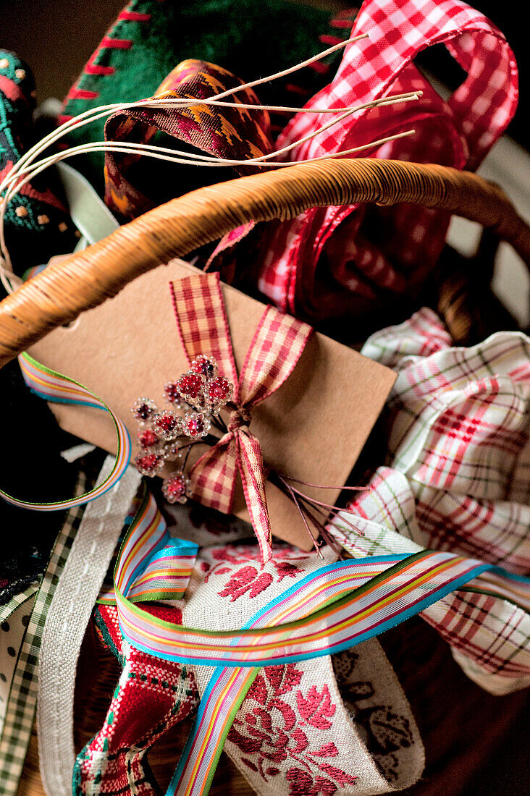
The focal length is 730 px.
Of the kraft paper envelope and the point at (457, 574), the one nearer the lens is the point at (457, 574).
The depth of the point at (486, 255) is 30 centimetres.
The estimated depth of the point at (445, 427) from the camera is 24 centimetres.
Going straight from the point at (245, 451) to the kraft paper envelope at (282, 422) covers 2 centimetres.
